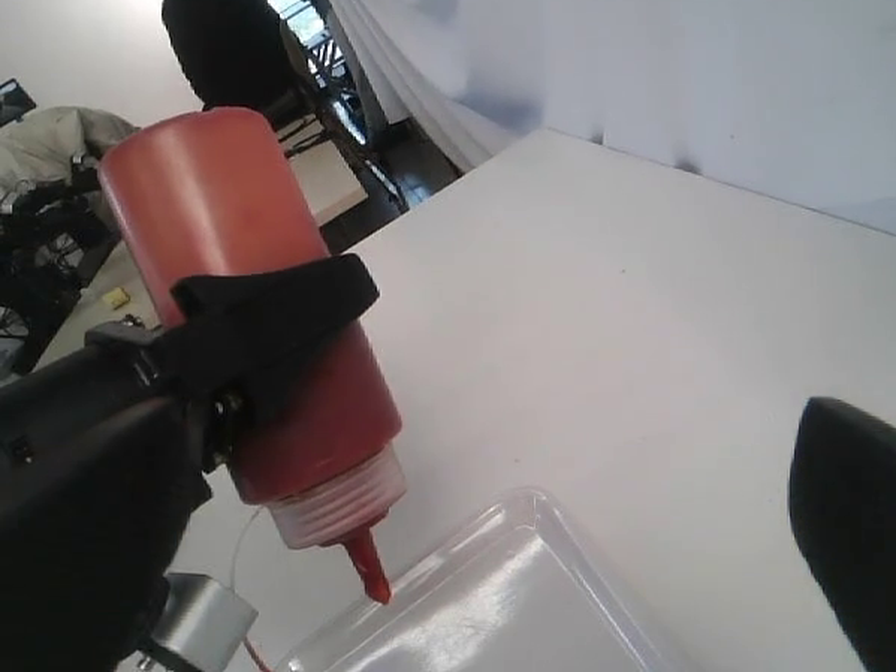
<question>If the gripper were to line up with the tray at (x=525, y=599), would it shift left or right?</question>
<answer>right</answer>
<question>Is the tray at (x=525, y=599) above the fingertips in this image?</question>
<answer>no</answer>
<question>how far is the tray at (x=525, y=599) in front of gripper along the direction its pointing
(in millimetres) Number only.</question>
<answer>203</answer>
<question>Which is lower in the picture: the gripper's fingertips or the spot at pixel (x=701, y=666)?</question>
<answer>the spot at pixel (x=701, y=666)</answer>
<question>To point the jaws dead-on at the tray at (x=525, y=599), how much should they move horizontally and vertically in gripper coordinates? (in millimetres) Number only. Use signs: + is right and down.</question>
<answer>[25, 215]</answer>
